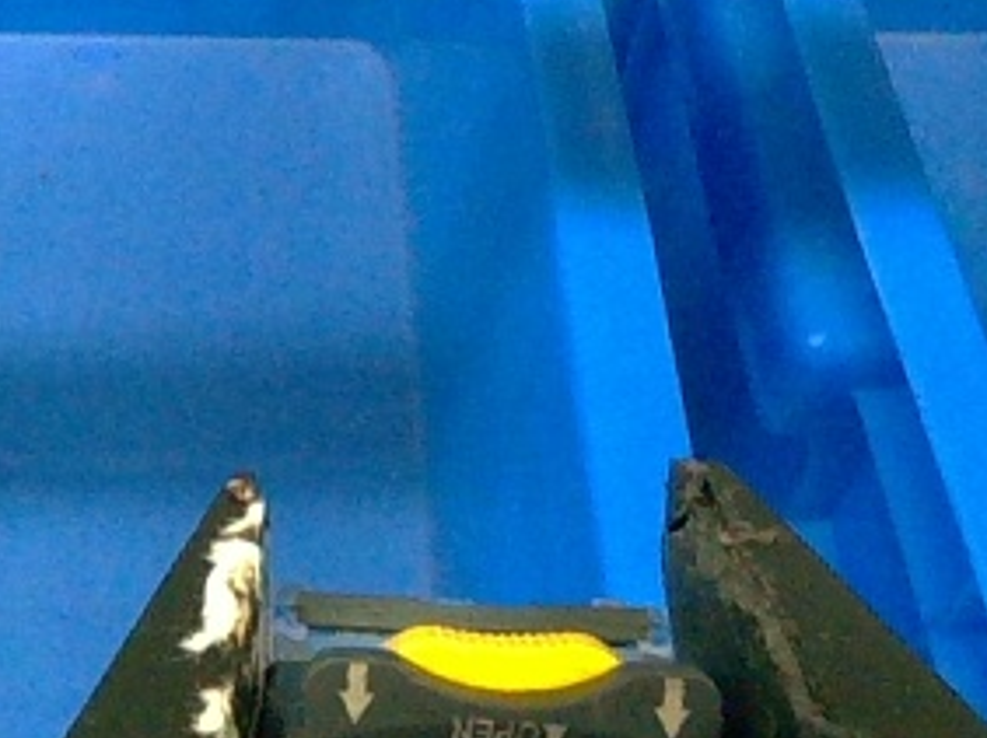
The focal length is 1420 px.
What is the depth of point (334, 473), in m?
0.378
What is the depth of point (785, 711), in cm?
7.8
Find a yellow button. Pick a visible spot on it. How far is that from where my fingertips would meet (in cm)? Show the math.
Where the fingertips would meet: at (475, 532), depth ≈ 10.0 cm
Yellow button: at (502, 655), depth ≈ 8.8 cm
Ahead = object depth − fingertip depth = 8.8 − 10.0 = -1.2 cm
Right of the fingertips ≈ 0.1 cm
Down from the fingertips ≈ 0.5 cm
Total distance = √(ahead² + right² + down²) = √((-1.2)² + 0.1² + 0.5²) = 1.3 cm
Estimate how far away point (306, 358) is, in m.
0.398
